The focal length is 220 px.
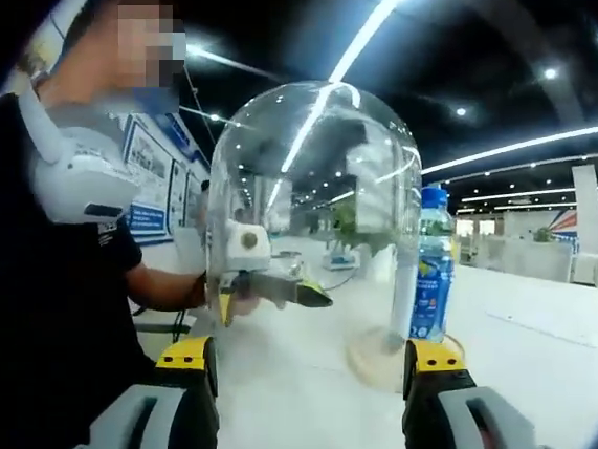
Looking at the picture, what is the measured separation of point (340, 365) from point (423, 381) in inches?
7.70

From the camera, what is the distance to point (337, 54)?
71.59 inches

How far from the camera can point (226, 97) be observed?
8.816 ft

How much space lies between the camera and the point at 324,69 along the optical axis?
2.083 meters

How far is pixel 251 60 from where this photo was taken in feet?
6.586

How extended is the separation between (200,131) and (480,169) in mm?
5438

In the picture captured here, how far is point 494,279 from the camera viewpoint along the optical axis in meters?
0.588

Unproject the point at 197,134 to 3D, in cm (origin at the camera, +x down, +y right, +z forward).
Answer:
(-156.9, -177.5, 334.1)

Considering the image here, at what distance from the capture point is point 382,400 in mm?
150

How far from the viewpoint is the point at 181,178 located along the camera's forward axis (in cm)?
297.5

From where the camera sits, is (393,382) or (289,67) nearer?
(393,382)

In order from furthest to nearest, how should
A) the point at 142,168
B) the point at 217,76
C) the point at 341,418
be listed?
the point at 217,76 → the point at 142,168 → the point at 341,418

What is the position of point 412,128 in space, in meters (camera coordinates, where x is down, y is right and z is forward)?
(-1.525, 1.749, 2.905)

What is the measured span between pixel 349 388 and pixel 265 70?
2894 mm

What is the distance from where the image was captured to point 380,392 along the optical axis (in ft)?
0.531

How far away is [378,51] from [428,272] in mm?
2474

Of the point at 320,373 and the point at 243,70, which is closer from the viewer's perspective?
the point at 320,373

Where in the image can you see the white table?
[553, 343]
